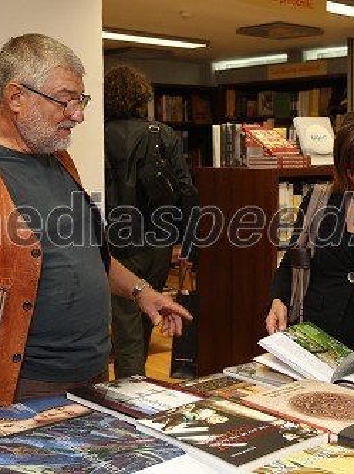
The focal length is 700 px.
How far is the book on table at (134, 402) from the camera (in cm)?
134.1
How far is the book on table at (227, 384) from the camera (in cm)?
143.6
